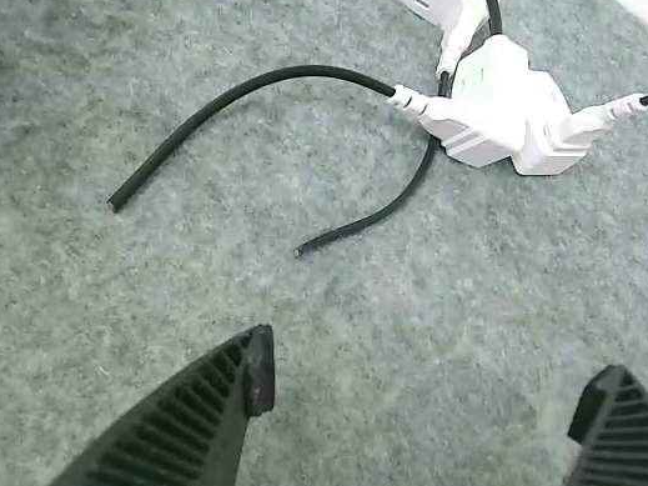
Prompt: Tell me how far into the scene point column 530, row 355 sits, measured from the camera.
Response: About 20.5 centimeters

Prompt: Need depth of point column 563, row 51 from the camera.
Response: About 30.0 centimeters

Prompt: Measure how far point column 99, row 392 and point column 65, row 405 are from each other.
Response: About 0.9 centimeters

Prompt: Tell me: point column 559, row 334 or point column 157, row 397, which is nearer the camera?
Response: Point column 157, row 397

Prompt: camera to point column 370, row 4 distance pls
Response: About 25.8 centimeters

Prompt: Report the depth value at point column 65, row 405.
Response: About 15.0 centimeters

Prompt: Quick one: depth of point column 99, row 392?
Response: About 15.5 centimeters

